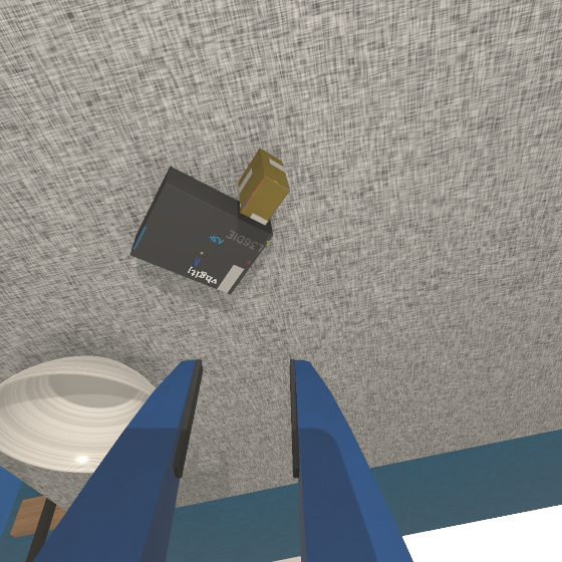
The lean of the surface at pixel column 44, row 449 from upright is 30 degrees.
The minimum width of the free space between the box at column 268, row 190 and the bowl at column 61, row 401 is 247 millimeters.
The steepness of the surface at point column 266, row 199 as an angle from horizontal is 0 degrees.
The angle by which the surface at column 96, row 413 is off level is 41 degrees.
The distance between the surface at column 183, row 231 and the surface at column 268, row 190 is 96 millimeters.
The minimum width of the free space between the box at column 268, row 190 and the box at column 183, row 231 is 18 millimeters.
